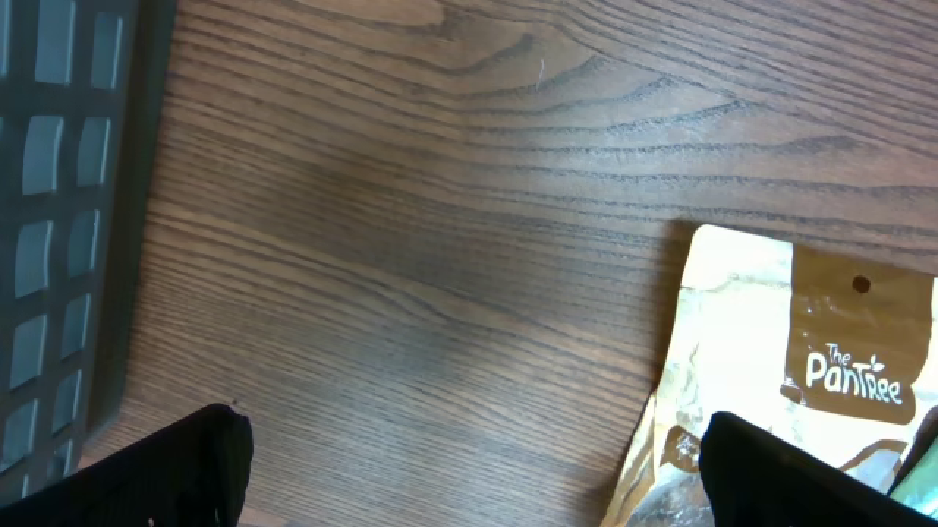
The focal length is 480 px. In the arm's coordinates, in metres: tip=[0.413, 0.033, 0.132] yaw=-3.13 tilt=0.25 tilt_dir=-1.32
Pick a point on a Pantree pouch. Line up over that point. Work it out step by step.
Pantree pouch: pixel (802, 353)
Where the gripper would land: (487, 273)
Offset right in the picture ≈ 0.129 m
Offset up in the picture ≈ -0.020 m
Picture right, in the arm's axes = (cos(yaw), sin(yaw)) = (cos(-3.13), sin(-3.13)) = (-1.000, -0.012)
Picture up, in the arm's axes = (-sin(yaw), cos(yaw)) = (0.012, -1.000)
Move = offset right × picture right + offset up × picture up = 0.129 × (-1.000, -0.012) + (-0.020) × (0.012, -1.000) = (-0.129, 0.018) m
Goal = tip + move = (0.413, 0.033) + (-0.129, 0.018) = (0.284, 0.051) m
Distance to move = √((-0.129)² + 0.018²) = 0.130 m
Lined up to begin with (within 0.02 m)? 0.130 ≥ 0.02, so no
